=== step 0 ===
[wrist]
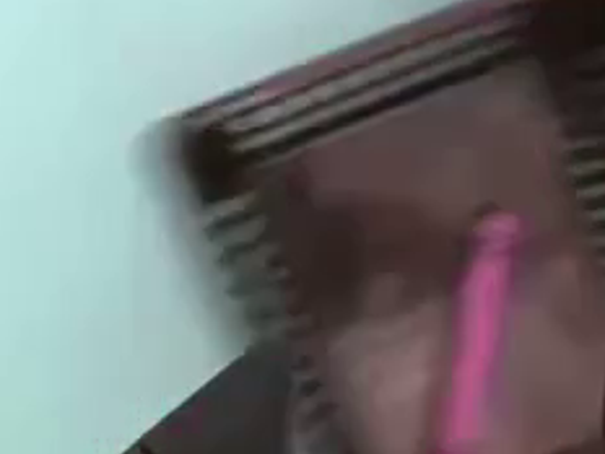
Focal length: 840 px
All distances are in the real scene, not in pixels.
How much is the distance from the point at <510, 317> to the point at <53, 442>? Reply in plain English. 5.1 inches or so.
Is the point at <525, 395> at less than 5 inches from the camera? no
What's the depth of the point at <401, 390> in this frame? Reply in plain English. It's about 9.2 inches away.
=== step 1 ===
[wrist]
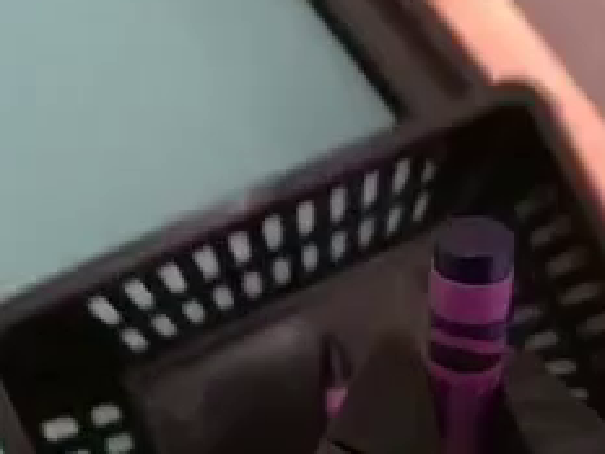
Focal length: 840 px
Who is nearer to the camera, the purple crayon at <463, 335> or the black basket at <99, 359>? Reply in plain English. The nearer one is the purple crayon.
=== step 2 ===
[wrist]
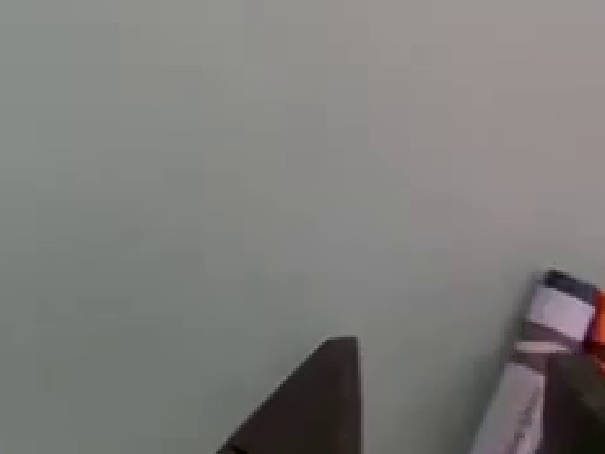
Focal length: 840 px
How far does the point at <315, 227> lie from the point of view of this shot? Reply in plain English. It's roughly 4.5 inches from the lens.
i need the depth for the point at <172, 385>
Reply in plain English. I'd estimate 4.4 inches.
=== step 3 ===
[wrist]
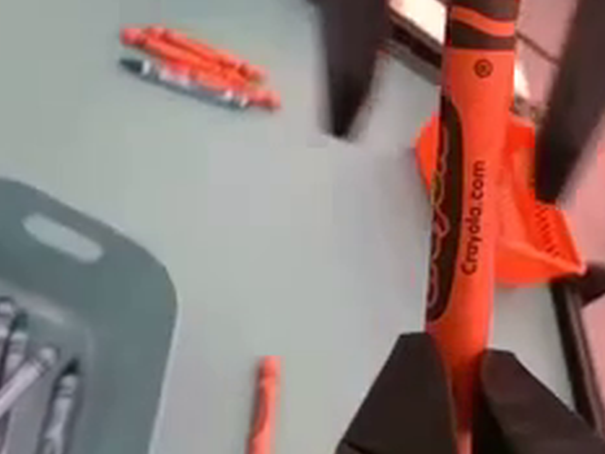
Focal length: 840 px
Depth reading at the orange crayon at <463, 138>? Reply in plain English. I'd estimate 3.9 inches.
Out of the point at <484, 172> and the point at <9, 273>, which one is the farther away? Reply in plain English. The point at <9, 273> is more distant.
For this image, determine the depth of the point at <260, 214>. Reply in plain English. 20.8 inches from the camera.
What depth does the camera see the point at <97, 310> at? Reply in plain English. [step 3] Looks like 15.3 inches.
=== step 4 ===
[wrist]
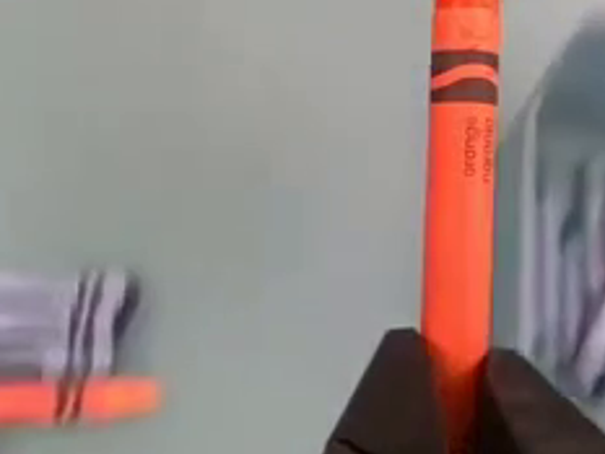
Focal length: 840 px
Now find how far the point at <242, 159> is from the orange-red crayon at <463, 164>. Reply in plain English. Somewhere around 6.9 inches.
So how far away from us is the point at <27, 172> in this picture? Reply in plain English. 10.0 inches.
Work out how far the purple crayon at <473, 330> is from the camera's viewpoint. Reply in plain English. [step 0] Roughly 9.1 inches.
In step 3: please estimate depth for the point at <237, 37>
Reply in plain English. That's 24.1 inches.
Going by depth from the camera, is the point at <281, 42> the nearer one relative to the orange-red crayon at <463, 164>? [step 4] no
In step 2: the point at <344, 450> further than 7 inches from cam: no
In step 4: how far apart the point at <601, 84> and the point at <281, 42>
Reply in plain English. Just about 4.5 inches.
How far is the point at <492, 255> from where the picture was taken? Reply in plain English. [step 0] 9.0 inches.
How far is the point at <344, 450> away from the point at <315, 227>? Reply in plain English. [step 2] Looks like 1.5 inches.
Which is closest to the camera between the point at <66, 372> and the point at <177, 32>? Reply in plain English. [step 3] That would be the point at <66, 372>.
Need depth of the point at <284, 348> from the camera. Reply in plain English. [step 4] About 10.0 inches from the camera.
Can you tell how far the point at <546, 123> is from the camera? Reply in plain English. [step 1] The depth is 6.2 inches.
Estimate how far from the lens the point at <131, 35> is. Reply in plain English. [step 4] Its depth is about 11.2 inches.
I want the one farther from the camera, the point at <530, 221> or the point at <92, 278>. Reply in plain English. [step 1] The point at <530, 221> lies farther out.
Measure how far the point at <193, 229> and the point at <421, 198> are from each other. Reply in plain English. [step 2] That's roughly 1.2 inches.
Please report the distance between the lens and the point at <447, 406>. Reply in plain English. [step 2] The camera is 4.5 inches from the point at <447, 406>.
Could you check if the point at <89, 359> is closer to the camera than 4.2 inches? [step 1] no
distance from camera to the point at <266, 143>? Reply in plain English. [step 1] It's about 8.5 inches away.
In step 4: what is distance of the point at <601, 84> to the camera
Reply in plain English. 11.5 inches or so.
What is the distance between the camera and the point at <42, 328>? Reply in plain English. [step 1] Depth: 5.9 inches.
